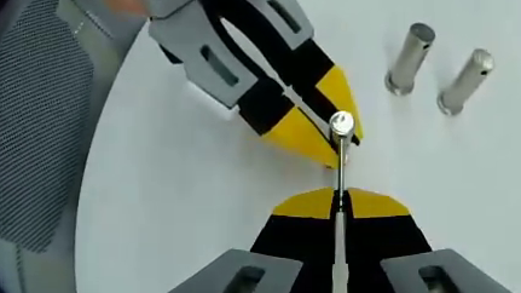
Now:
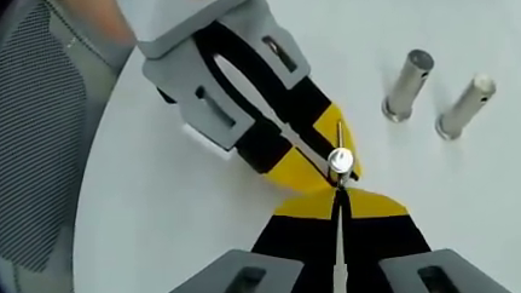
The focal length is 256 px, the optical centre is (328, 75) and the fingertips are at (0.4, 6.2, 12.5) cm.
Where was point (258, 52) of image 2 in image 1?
[263, 14]
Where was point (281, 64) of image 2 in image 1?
[285, 26]
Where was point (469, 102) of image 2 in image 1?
[469, 77]
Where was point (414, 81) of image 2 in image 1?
[416, 53]
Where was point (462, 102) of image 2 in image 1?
[462, 77]
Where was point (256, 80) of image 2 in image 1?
[260, 41]
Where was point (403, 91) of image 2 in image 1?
[405, 64]
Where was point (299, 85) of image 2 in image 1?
[302, 46]
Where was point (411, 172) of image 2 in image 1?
[412, 145]
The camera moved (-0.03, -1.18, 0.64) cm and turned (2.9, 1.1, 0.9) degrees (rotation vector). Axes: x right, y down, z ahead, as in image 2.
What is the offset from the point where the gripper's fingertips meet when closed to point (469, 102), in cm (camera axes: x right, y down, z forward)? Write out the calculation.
In image 1: (469, 77)
Lens distortion: too large to triangulate
Depth by eye ≈ 16.3 cm
Right of the camera ≈ 10.1 cm
Down from the camera ≈ 1.9 cm
Offset = (right, down, depth) - fingertips = (10.1, 1.9, 16.3) - (0.4, 6.2, 12.5) = (9.7, -4.3, 3.8) cm
Between the fingers? no
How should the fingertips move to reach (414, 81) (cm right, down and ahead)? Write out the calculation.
In image 1: (416, 53)
Lens distortion: too large to triangulate
Depth by eye ≈ 17.0 cm
Right of the camera ≈ 5.9 cm
Down from the camera ≈ 0.5 cm
Offset = (right, down, depth) - fingertips = (5.9, 0.5, 17.0) - (0.4, 6.2, 12.5) = (5.5, -5.7, 4.5) cm
Between the fingers? no
